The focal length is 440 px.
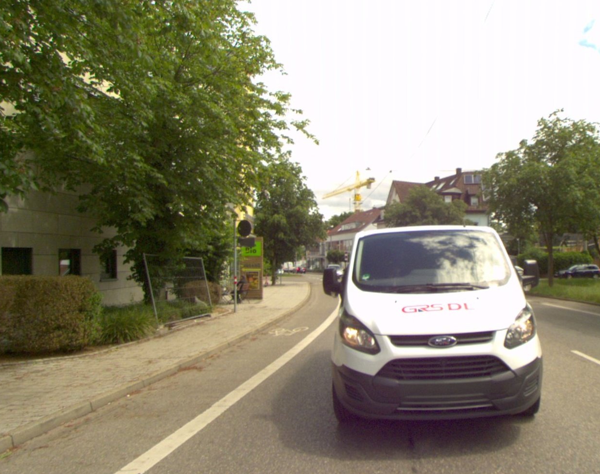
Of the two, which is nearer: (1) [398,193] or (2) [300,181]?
(2) [300,181]

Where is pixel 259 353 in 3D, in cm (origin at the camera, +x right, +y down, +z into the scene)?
(-82, 238, 927)

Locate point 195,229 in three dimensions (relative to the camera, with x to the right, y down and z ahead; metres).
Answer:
(-2.49, -0.16, 11.65)

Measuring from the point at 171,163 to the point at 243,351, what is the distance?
555cm

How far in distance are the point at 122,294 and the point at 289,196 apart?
2113cm

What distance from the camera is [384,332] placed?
3.53 metres

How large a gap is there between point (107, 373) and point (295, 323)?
6474 millimetres

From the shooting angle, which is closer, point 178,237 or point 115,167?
point 115,167

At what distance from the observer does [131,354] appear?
9.80 m

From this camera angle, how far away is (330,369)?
3.87m

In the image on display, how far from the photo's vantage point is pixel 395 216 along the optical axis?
41.7 m

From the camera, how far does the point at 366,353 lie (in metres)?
3.38

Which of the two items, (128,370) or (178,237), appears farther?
(178,237)

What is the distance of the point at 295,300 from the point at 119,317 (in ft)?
35.0

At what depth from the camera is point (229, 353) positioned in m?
9.45

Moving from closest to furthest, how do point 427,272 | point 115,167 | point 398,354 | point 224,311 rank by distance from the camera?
1. point 398,354
2. point 427,272
3. point 115,167
4. point 224,311

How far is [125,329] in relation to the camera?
10498mm

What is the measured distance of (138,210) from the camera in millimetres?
9933

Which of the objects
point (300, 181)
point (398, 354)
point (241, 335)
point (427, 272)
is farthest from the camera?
point (300, 181)

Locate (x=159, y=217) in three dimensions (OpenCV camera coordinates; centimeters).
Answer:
(-345, -48, 1220)

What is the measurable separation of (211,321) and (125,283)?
2.64 m

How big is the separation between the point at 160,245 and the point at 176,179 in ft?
5.40

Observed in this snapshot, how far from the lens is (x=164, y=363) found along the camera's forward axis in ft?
28.9
